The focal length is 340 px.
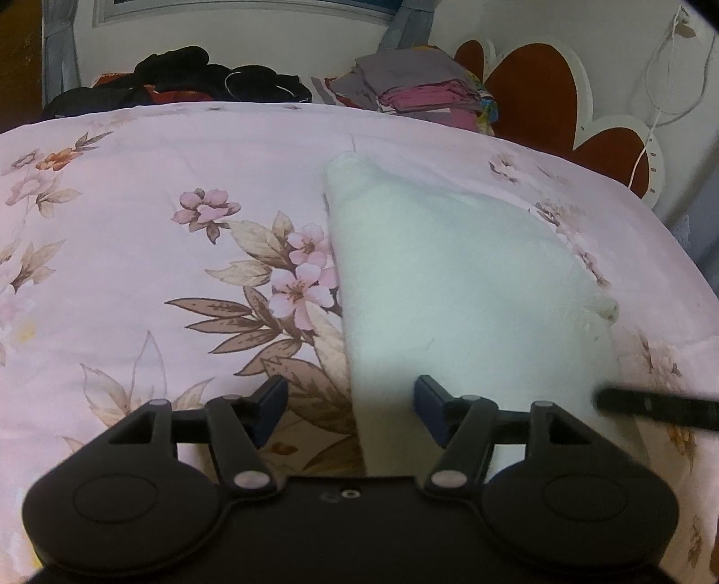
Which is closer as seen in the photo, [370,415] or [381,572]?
[381,572]

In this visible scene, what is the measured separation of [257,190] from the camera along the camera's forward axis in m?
0.252

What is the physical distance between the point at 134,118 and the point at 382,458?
0.436 metres

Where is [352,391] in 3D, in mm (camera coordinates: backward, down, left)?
(-162, 43, 0)

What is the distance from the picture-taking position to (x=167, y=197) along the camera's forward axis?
8.79 inches

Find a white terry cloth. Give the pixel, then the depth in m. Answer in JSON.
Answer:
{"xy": [450, 279], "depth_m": 0.185}

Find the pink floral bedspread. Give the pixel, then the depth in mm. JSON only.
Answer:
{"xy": [135, 225], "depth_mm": 198}

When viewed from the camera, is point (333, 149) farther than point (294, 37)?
No

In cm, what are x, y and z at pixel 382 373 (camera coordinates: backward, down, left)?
(-15.4, 3.2, -1.4)

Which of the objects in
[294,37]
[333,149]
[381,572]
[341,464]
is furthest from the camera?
[294,37]

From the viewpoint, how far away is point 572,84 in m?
0.876

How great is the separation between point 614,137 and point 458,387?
4.036 ft

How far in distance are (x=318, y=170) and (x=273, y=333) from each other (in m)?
0.181

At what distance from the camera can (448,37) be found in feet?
4.652

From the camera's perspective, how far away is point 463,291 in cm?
18.4

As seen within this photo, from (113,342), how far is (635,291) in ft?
1.776

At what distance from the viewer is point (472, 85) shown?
3.761 feet

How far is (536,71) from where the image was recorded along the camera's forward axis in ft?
3.331

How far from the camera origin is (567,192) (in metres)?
0.463

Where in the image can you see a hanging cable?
(654,122)
